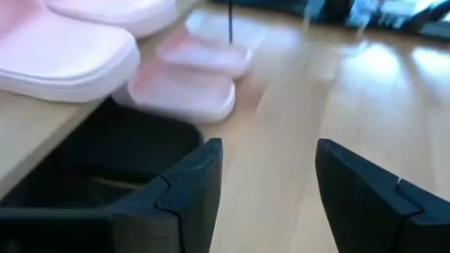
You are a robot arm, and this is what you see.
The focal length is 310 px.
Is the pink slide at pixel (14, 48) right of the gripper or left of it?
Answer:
left
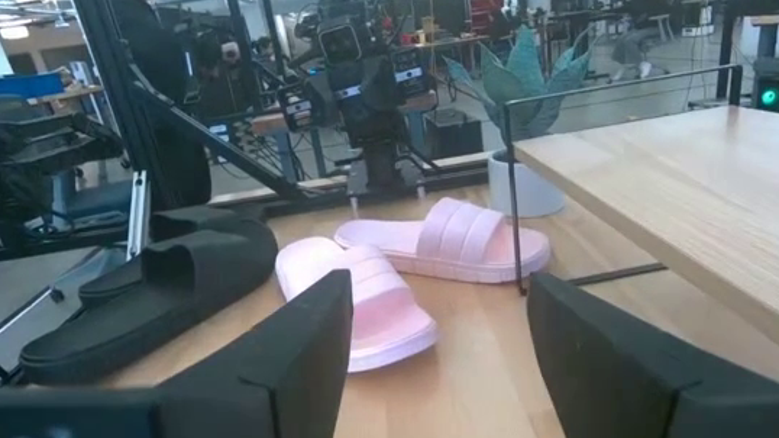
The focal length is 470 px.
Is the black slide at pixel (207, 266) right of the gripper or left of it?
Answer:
left
